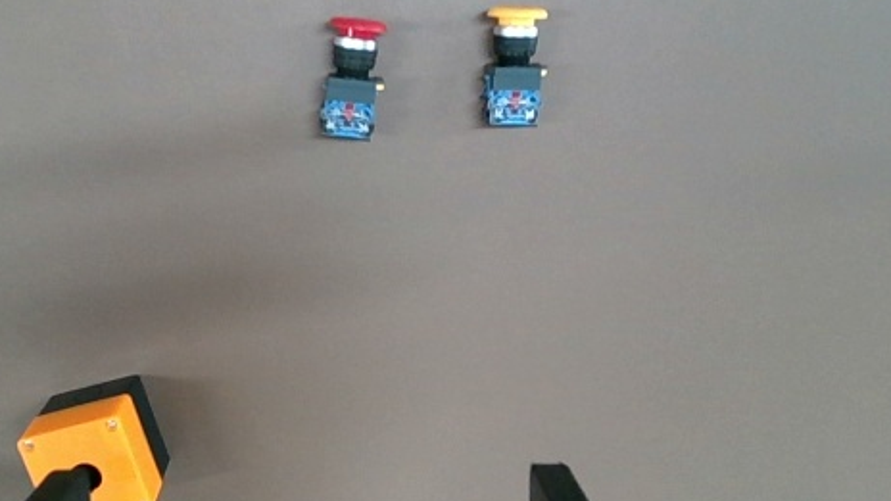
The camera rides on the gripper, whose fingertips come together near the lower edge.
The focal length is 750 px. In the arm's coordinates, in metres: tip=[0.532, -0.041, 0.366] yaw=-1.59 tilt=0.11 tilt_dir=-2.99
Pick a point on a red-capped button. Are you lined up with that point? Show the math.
Red-capped button: at (352, 27)
Spot straight below the gripper: (328, 177)
Error right in the image ~ 0.017 m
Error up in the image ~ 0.102 m
Image right, in the arm's axes = (cos(yaw), sin(yaw)) = (cos(-1.59), sin(-1.59)) = (-0.019, -1.000)
Image up, in the arm's axes = (-sin(yaw), cos(yaw)) = (1.000, -0.019)
Move = error right * image right + error up * image up = 0.017 * (-0.019, -1.000) + 0.102 * (1.000, -0.019) = (0.102, -0.019) m
New position = tip + move = (0.532, -0.041) + (0.102, -0.019) = (0.634, -0.060) m
Length of the move = sqrt(0.102**2 + (-0.019)**2) = 0.104 m
Lined up (within 0.02 m)? 0.104 >= 0.02, so no
